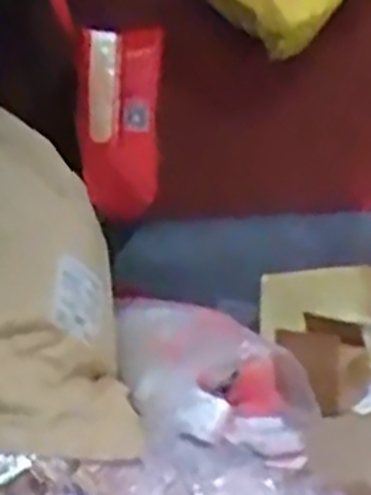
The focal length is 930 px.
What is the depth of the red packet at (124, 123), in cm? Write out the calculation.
Opposite edges: (120, 31), (114, 219)
Physical span ≈ 33.2 cm
Apparent span = √((120 - 114)² + (219 - 31)²) = 188 px
Distance from the camera = focal length × physical span / apparent span = 930 × 33.2 / 188 = 164.2 cm
